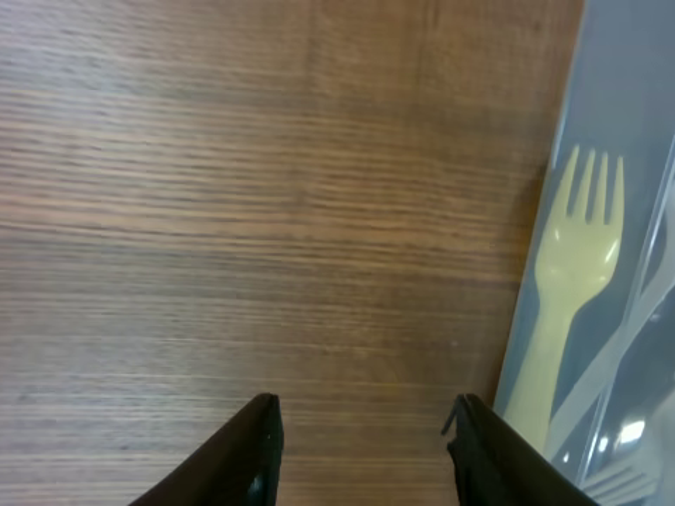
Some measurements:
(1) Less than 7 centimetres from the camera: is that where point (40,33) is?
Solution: no
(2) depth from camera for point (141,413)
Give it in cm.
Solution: Approximately 17.9 centimetres.
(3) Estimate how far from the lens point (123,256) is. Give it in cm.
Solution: Estimated at 16.5 centimetres.
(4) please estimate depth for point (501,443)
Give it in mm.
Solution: I'd estimate 68 millimetres.
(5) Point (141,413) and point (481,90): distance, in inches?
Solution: Straight line: 6.8 inches.
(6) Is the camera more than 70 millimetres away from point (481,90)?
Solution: yes
